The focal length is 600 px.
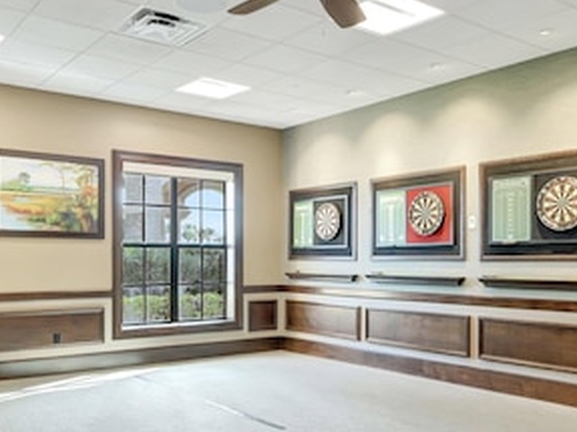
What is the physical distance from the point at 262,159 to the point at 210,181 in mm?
887

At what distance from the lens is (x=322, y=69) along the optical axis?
619 centimetres

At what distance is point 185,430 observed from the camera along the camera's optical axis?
451 centimetres

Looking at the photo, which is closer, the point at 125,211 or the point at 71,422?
the point at 71,422

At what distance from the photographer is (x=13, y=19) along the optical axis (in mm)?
4893

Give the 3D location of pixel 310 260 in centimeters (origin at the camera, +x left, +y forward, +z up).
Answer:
(-30, 842, -63)

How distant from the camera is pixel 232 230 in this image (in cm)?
851

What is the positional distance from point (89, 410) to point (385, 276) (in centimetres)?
371

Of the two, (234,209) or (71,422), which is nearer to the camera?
(71,422)

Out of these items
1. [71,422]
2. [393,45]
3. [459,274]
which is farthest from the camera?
[459,274]

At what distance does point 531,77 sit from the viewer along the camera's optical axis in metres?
6.03

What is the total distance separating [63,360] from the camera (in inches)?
266

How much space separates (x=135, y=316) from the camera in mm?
7535

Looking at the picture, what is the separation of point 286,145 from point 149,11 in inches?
173

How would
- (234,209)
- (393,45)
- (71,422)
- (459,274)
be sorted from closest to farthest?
(71,422) → (393,45) → (459,274) → (234,209)

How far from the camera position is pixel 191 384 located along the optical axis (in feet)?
20.2

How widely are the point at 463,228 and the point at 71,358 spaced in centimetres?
467

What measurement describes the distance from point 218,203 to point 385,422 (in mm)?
4522

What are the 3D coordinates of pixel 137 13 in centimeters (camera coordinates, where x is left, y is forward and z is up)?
(120, 479, 159)

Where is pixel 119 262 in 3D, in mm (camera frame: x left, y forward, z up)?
(2099, 7336, -580)

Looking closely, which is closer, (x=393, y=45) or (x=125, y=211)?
(x=393, y=45)

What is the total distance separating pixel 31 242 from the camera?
6.71 m

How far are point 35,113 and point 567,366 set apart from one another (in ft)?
20.2
